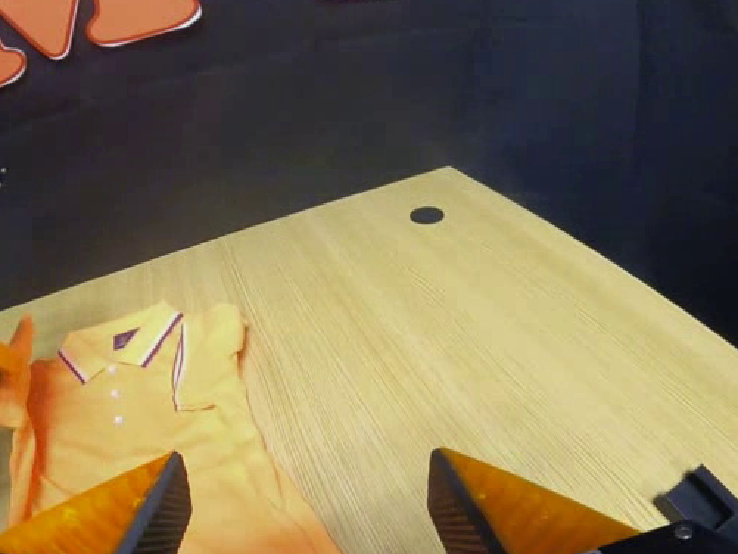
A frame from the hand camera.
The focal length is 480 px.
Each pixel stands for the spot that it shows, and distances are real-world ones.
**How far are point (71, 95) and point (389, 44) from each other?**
Approximately 0.458 m.

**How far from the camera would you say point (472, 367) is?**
Approximately 0.446 m.

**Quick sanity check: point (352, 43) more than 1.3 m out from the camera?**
No.

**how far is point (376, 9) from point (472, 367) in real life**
Approximately 0.551 m.

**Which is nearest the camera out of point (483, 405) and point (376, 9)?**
Point (483, 405).

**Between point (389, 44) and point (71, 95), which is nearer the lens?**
Point (71, 95).

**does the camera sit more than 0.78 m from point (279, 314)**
No.

